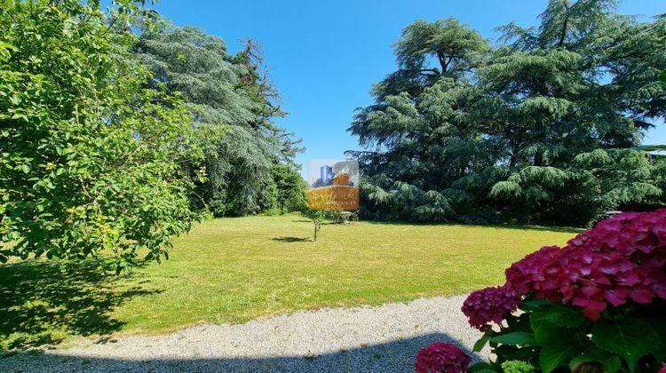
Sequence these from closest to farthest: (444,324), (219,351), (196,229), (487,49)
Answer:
(219,351)
(444,324)
(196,229)
(487,49)

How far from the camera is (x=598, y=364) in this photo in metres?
0.82

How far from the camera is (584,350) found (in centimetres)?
90

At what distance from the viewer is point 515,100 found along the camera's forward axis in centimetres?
1345

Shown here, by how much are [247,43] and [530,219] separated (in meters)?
22.4

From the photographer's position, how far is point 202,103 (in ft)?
49.5

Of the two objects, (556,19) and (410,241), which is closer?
(410,241)

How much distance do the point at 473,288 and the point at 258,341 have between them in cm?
327

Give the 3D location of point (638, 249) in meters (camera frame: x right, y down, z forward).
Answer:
(0.92, 0.19, 0.86)

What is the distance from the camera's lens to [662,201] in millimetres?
13000

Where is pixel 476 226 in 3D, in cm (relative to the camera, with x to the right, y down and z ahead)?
(669, 189, 1335)

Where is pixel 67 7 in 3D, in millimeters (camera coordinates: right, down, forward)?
(-2469, -1661, 2656)

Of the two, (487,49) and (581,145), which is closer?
(581,145)

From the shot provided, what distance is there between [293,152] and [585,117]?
65.3 feet

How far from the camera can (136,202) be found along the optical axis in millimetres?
2648

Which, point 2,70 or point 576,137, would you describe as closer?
point 2,70

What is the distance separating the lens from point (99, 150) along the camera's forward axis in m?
2.46

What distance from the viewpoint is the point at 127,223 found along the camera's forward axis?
101 inches

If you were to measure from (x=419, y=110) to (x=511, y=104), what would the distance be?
15.2 feet

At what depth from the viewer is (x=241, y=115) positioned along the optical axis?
16406mm

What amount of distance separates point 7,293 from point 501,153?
16.7m

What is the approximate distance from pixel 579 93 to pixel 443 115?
19.4 feet

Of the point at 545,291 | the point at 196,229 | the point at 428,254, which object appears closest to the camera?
the point at 545,291
